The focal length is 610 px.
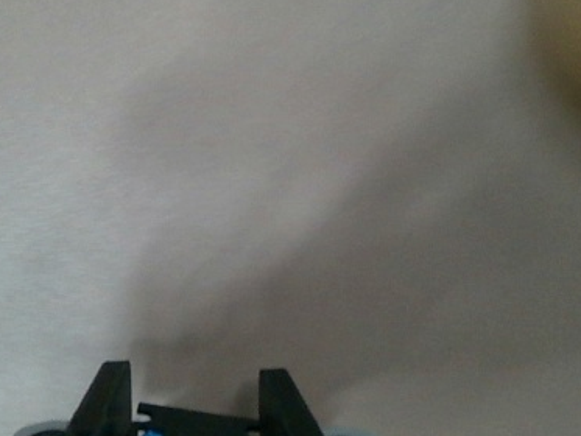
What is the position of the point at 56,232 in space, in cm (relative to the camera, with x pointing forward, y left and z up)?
(16.4, 6.5, -0.4)

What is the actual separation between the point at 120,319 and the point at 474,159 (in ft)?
0.350

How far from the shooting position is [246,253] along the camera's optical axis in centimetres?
16.7

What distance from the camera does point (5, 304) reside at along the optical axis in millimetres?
166

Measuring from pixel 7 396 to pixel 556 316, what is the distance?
15.6cm

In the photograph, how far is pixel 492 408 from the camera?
6.92 inches

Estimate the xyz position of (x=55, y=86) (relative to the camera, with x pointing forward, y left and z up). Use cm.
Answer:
(15.9, 6.5, 3.6)

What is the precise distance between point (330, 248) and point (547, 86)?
72mm

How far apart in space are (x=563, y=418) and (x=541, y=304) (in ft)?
0.109

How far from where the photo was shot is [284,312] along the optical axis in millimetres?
170

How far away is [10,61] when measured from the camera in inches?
6.22

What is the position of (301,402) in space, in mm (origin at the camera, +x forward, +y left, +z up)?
(140, -2, -42)

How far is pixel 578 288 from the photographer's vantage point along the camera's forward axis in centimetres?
17.2

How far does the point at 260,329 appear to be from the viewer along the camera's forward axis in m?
0.170

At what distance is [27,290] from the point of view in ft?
0.545

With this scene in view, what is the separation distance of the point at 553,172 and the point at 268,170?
0.251ft

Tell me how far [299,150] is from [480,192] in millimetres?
50

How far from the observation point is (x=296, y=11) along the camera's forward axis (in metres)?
0.159
